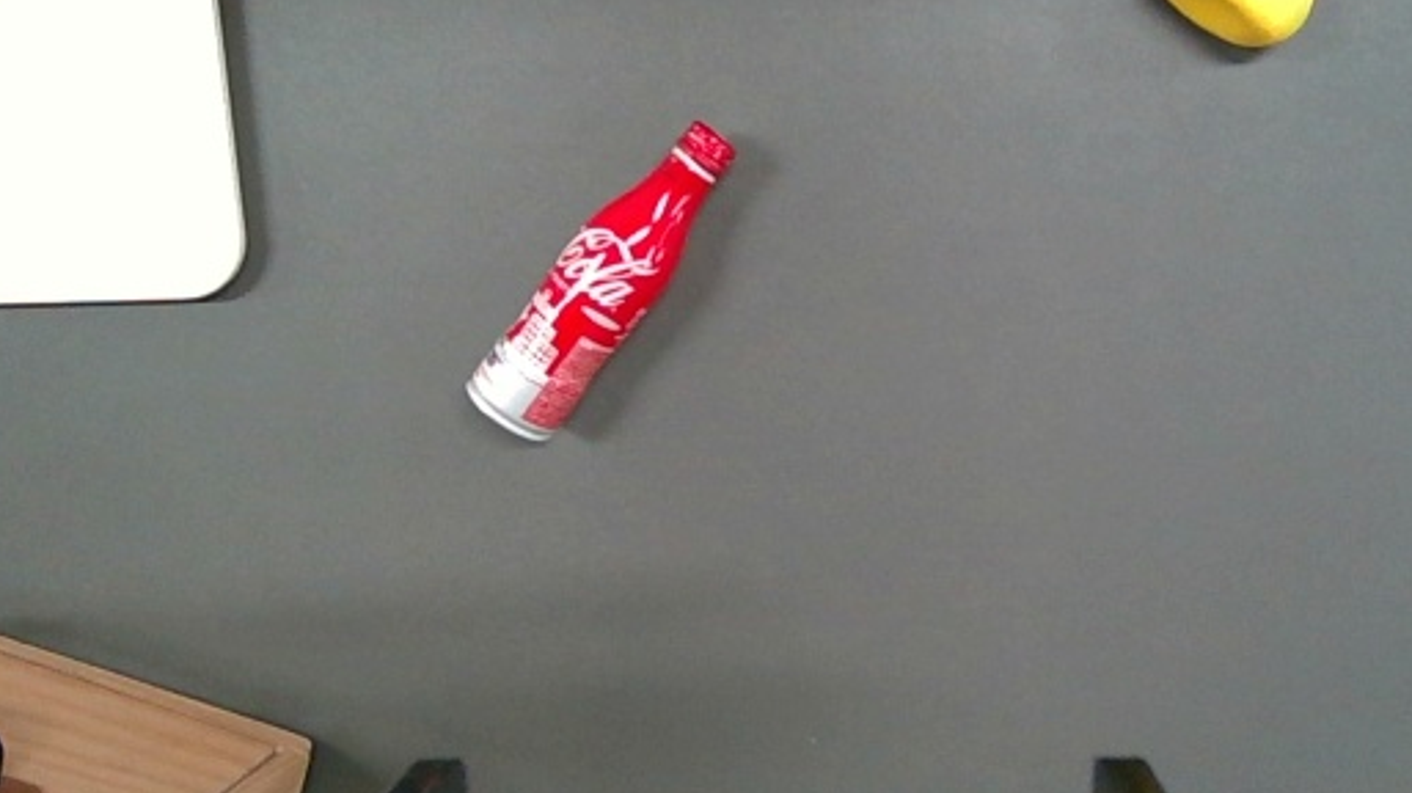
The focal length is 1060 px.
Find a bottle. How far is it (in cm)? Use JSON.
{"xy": [612, 273], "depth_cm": 53.9}
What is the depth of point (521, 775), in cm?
63.7
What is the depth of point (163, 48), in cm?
57.1
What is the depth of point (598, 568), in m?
0.618
